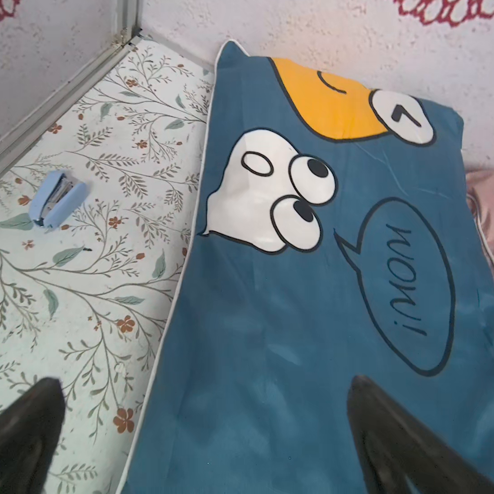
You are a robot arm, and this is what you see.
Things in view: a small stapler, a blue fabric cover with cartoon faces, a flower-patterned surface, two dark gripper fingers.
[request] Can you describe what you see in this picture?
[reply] A blue fabric cover with cartoon faces and a speech bubble lies beside a white surface printed with leaves and flowers, where a small light blue stapler rests, and two dark gripper fingers show at the bottom.
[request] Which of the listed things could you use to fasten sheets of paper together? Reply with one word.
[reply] Stapler
[request] How far do I need to slide sideways to line up with the stapler at pixel (55, 200)? (Unit: metres)
[reply] 0.170 left
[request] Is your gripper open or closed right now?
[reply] It's open
[request] How far should I advance the hand so its fingertips are level with the stapler at pixel (55, 200)? (Unit: metres)
[reply] 0.227
